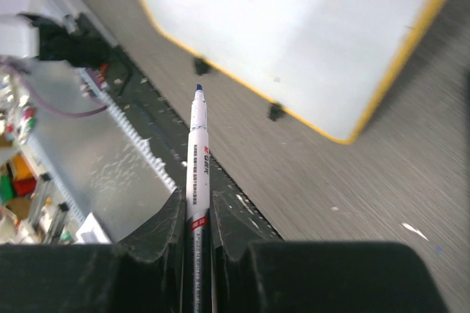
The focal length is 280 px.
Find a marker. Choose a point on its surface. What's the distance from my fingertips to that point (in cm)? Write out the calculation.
Where the fingertips would meet: at (198, 194), depth: about 14.9 cm
Marker: at (196, 267), depth: about 10.3 cm
Ahead = object depth - fingertip depth = 10.3 - 14.9 = -4.6 cm
Right of the fingertips: about 0.0 cm
Down from the fingertips: about 2.1 cm
Distance = sqrt(ahead^2 + right^2 + down^2) = sqrt((-4.6)^2 + 0.0^2 + 2.1^2) = 5.1 cm
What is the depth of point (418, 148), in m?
0.31
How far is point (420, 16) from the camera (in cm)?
15.7
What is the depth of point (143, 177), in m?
0.60
